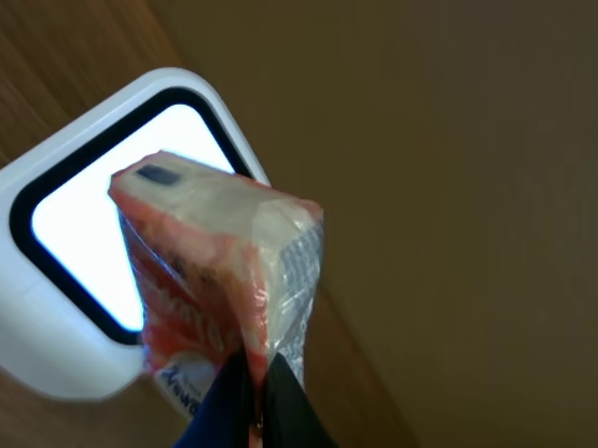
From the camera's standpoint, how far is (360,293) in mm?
360

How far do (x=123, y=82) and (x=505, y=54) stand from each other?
0.20 metres

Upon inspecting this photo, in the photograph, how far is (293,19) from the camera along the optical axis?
0.732ft

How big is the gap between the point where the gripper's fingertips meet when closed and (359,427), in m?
0.37

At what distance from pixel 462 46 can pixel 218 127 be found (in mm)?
128

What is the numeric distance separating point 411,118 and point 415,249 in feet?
0.34

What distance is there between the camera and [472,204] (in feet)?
0.85

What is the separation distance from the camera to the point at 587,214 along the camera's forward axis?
0.23m

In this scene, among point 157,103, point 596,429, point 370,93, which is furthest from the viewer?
point 596,429

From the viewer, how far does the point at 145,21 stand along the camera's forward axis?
0.24 metres

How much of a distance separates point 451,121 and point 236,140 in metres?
0.13

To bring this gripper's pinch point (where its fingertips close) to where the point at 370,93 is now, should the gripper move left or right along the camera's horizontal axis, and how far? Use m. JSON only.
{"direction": "right", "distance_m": 0.051}

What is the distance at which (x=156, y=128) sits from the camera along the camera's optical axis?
5.41 inches

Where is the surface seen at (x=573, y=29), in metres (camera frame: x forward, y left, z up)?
(0.183, -0.116, 0.083)

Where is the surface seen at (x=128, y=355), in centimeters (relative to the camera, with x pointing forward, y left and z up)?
(14.2, 6.2, -4.8)

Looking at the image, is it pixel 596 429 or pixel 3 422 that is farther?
pixel 596 429

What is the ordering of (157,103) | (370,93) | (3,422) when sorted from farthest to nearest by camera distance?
(370,93)
(3,422)
(157,103)

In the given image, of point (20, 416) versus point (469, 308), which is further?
point (469, 308)

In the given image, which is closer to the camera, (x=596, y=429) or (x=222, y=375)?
(x=222, y=375)

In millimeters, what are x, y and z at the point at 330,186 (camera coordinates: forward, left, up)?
(293, -22, 27)

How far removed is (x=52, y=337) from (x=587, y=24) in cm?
23.9

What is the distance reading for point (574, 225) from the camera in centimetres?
24.1

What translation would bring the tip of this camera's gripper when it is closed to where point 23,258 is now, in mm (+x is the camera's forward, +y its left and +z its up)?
(20, 74, 24)

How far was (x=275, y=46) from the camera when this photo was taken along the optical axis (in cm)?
23.7

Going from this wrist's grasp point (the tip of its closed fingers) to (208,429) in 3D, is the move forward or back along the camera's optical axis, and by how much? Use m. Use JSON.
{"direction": "back", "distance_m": 0.035}

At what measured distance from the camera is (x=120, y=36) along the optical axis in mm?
221

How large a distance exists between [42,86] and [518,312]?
1.076 feet
